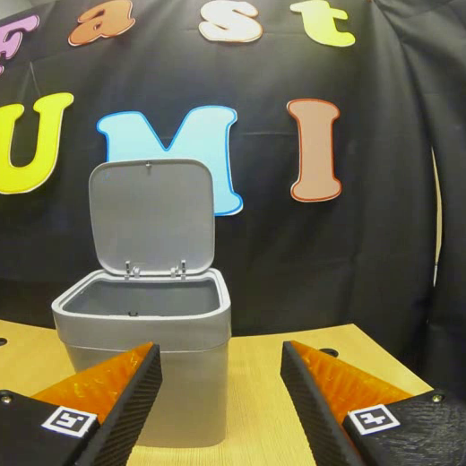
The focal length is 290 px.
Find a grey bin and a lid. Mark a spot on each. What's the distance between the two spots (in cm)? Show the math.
Grey bin: at (156, 296), depth ≈ 43.9 cm
Lid: at (151, 195), depth ≈ 41.2 cm
Difference across the image ≈ 17.9 cm
Depth difference = 43.9 − 41.2 = 2.7 cm
Distance = √(difference across the image² + depth difference²) = √(17.9² + 2.7²) = 18.1 cm
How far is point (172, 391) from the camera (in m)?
0.258
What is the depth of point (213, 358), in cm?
25.6
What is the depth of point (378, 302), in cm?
71.7
